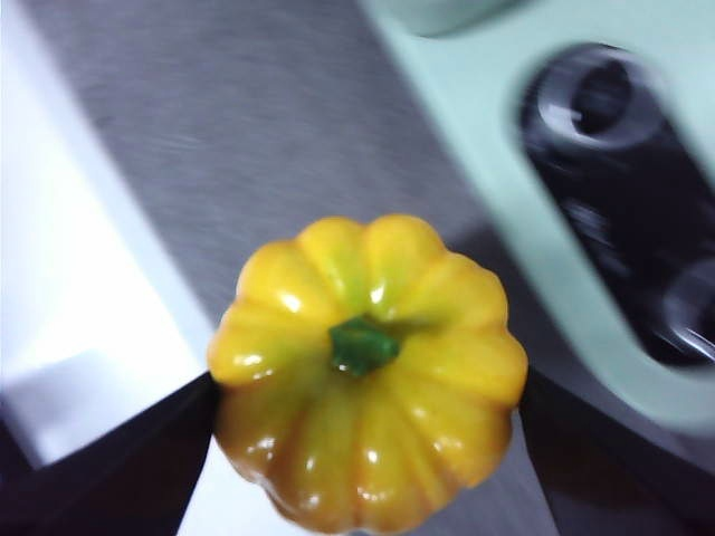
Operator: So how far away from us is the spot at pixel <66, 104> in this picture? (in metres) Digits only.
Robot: 0.268
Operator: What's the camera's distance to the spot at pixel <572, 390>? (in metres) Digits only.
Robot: 0.241
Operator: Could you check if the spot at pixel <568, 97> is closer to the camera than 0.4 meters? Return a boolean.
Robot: True
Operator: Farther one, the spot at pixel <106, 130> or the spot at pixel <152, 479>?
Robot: spot at pixel <106, 130>
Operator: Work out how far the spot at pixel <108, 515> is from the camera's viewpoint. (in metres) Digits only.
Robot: 0.080
